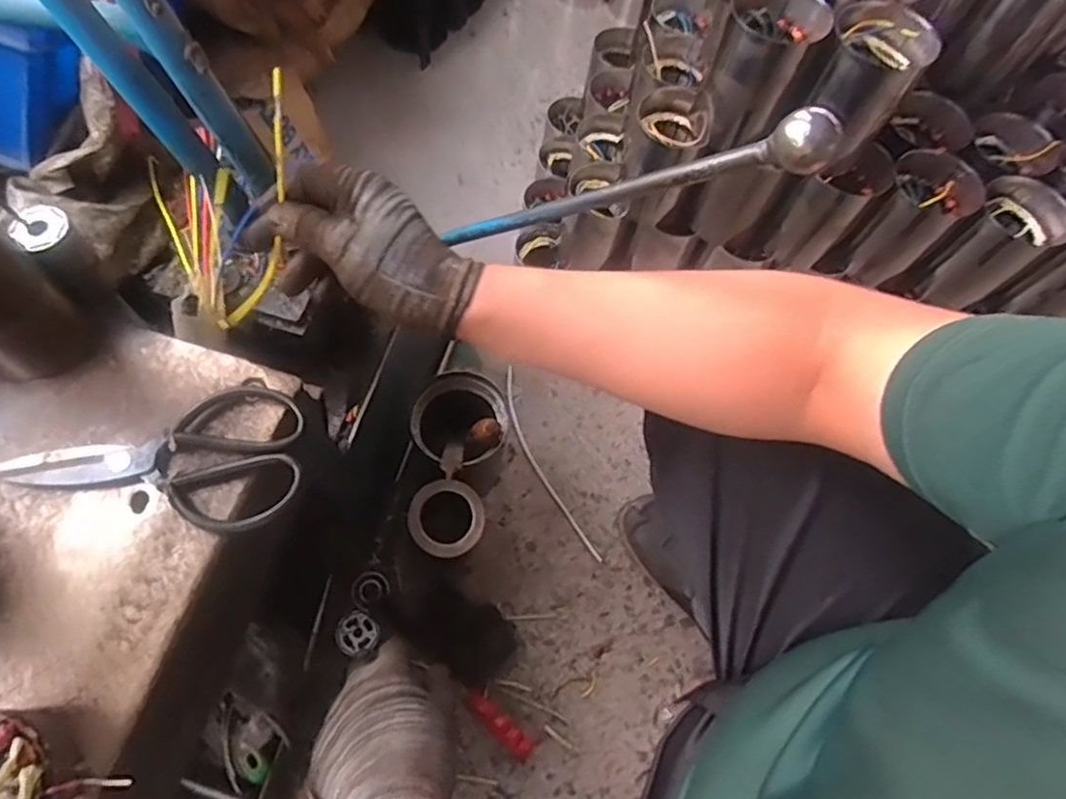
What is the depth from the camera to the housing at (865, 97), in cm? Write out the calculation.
Opposite edges: (936, 31), (823, 173)
Real size across the view ≈ 17.9 cm
Size in the image = √((936 - 823)² + (173 - 31)²) = 181 px
Focal length ≈ 650 px
Distance from the camera = focal length × real size / size in the image = 650 × 17.9 / 181 = 64.3 cm
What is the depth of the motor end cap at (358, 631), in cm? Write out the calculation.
Opposite edges: (358, 608), (358, 659)
Real size across the view ≈ 6.3 cm
Size in the image = 659 - 608 = 51 px
Distance from the camera = focal length × real size / size in the image = 650 × 6.3 / 51 = 80.3 cm
